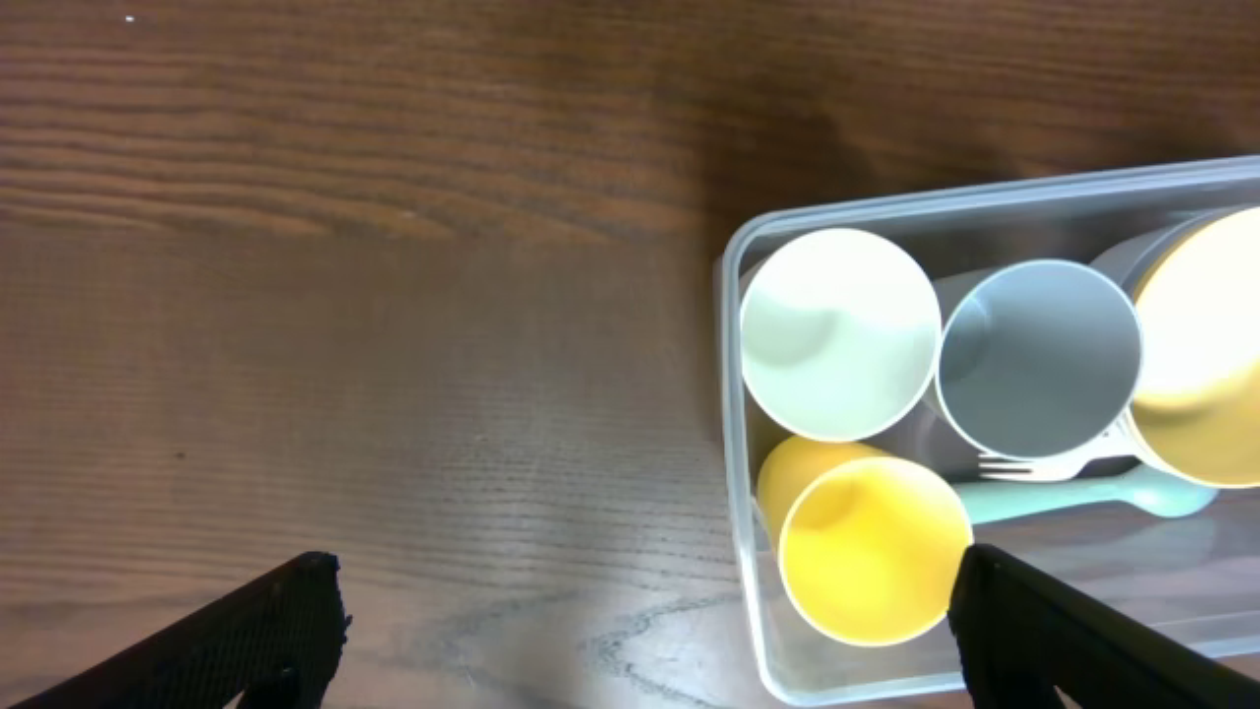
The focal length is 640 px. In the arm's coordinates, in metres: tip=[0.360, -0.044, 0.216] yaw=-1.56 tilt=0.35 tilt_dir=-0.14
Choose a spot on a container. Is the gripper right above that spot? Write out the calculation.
Container: pixel (1170, 570)
Where the gripper would land: (607, 371)
Gap right in the image: about 0.311 m
Gap up in the image: about -0.110 m
Image right, in the arm's axes = (cos(yaw), sin(yaw)) = (cos(-1.56), sin(-1.56)) = (0.011, -1.000)
Image up, in the arm's axes = (-sin(yaw), cos(yaw)) = (1.000, 0.011)
Move = gap right * image right + gap up * image up = 0.311 * (0.011, -1.000) + (-0.110) * (1.000, 0.011) = (-0.107, -0.312) m
New position = tip + move = (0.360, -0.044) + (-0.107, -0.312) = (0.253, -0.356) m
Distance to move = sqrt((-0.107)^2 + (-0.312)^2) = 0.330 m
Lined up (within 0.02 m)? 0.330 >= 0.02, so no
